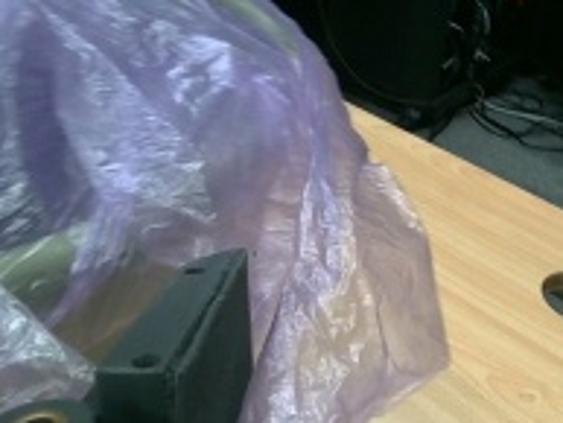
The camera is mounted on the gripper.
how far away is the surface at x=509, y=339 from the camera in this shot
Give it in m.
0.358 m
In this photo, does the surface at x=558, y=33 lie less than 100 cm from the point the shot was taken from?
nope
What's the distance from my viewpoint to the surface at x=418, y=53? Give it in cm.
169.0 cm
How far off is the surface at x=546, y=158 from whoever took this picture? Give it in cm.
178.0 cm
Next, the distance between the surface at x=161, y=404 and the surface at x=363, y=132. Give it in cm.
49.4 cm
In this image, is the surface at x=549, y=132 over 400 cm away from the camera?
nope
